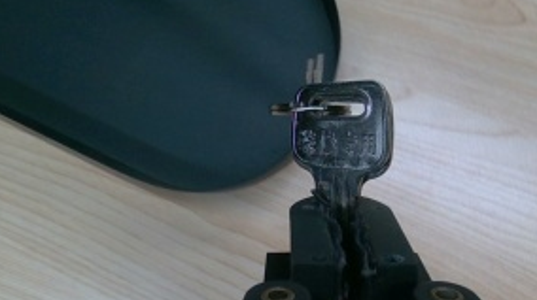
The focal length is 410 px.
[request] Looking at the picture, what's the actual width of the small silver metal key? (Unit: cm) Roughly is fine.
[reply] 3 centimeters
[request] what is distance of the small silver metal key to the camera
(Unit: cm) Roughly is fine.
[reply] 10 centimeters
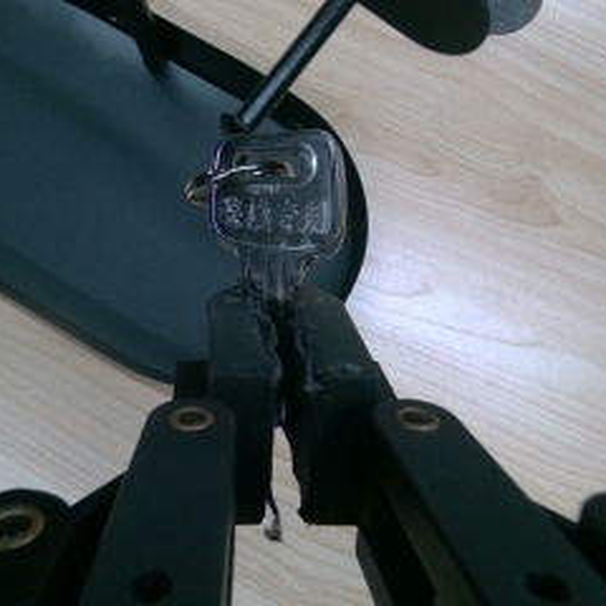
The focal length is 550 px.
[request] what is distance of the small silver metal key to the camera
(Unit: cm) Roughly is fine.
[reply] 10 centimeters
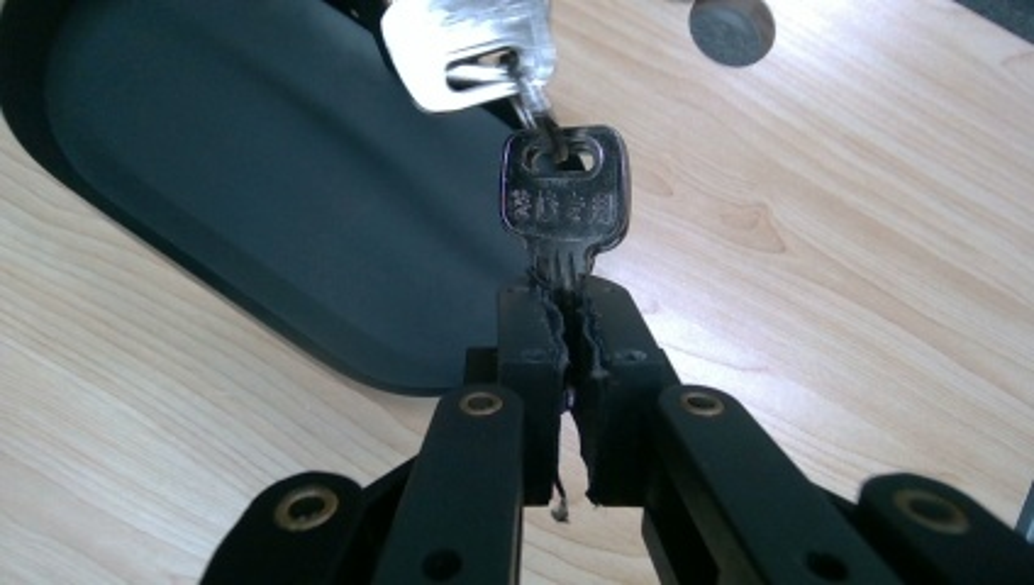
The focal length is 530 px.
[request] what is distance of the small silver metal key at (564, 205) to the camera
(Unit: cm) Roughly is fine.
[reply] 10 centimeters
